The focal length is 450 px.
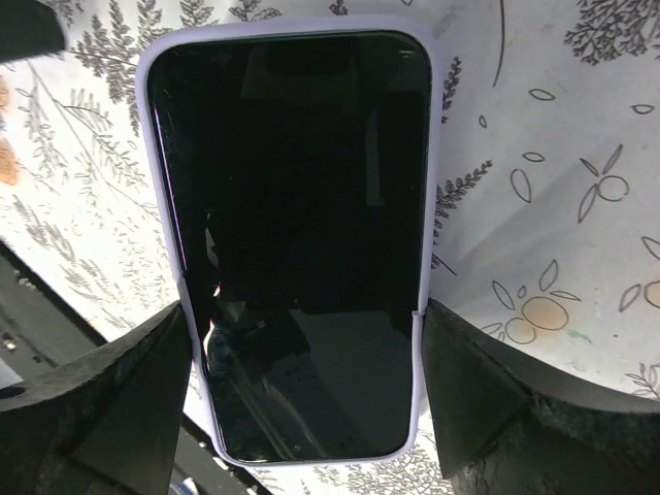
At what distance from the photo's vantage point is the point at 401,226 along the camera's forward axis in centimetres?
12.6

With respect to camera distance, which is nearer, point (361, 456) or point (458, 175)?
point (458, 175)

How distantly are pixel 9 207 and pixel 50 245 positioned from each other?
0.104 feet

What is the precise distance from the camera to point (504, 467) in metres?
0.082

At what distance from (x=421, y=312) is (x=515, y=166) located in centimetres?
5.0

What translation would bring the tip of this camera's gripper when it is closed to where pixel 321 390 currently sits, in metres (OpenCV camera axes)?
(0.005, 0.028, 0.000)

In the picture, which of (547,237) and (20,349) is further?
(20,349)

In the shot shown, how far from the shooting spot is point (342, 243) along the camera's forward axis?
127 millimetres

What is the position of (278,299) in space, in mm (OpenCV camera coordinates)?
(-15, 16, 134)

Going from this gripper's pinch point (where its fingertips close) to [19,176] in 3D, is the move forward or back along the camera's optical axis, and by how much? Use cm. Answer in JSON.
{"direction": "forward", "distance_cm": 7.1}

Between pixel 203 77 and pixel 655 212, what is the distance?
0.115 meters

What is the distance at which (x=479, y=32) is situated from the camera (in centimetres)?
11.1

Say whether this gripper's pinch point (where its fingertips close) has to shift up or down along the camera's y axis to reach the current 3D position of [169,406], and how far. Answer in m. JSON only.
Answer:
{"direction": "down", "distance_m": 0.021}

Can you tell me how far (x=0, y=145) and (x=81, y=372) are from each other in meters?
0.193

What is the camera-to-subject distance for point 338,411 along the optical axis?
154 mm

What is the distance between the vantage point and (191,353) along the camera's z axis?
0.443 feet

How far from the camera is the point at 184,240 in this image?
0.407 ft

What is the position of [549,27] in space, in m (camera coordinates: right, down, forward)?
(0.050, -0.051, 0.104)

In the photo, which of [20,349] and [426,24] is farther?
[20,349]

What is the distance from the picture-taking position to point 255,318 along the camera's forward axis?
0.137m

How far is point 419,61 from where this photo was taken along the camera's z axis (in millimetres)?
107

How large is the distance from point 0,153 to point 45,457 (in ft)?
0.712

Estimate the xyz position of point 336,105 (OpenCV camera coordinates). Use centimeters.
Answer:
(0.2, -3.5, 11.1)

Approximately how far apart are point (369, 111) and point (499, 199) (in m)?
0.045

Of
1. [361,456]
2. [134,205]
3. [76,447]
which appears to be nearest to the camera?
[76,447]

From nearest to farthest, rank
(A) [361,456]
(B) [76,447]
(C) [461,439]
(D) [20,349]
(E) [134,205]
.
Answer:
(B) [76,447], (C) [461,439], (A) [361,456], (E) [134,205], (D) [20,349]

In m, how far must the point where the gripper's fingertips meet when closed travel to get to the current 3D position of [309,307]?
0.014
